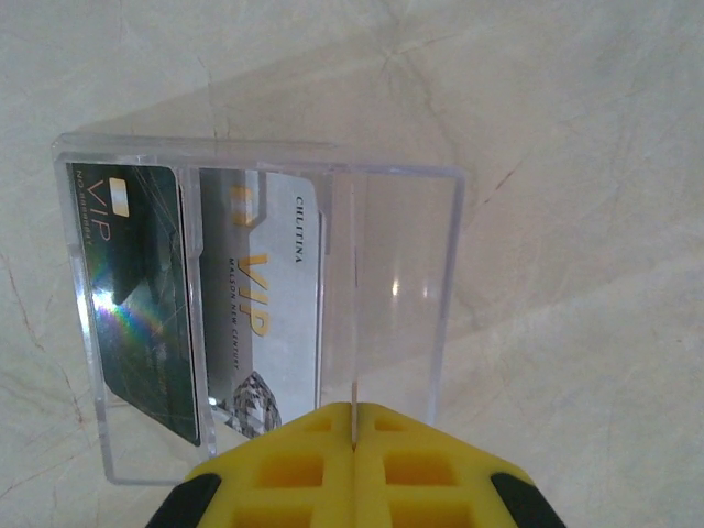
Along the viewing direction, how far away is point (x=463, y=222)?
That's 18.3 cm.

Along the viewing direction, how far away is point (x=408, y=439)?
That's 7.4 cm.

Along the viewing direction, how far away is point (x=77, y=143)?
That's 14.4 cm.

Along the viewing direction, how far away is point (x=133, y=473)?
That's 18.8 cm.

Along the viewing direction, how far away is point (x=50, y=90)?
That's 13.8 cm.

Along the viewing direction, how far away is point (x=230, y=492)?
That's 5.9 cm.

